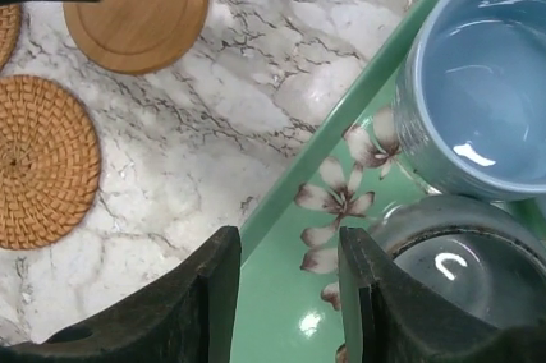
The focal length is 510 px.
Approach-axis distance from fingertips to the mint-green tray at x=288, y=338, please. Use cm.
Estimated 2.9 centimeters.
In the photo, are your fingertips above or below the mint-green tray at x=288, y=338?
The fingertips appear above the mint-green tray at x=288, y=338 in the photo.
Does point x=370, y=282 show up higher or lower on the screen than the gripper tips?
In the photo, point x=370, y=282 appears lower than the gripper tips.
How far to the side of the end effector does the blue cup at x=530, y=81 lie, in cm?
Just about 12.4 centimeters to the right.
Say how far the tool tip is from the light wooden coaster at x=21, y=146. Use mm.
Close to 235 millimeters.
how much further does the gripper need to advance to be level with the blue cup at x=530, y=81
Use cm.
Approximately 12.3 centimeters.
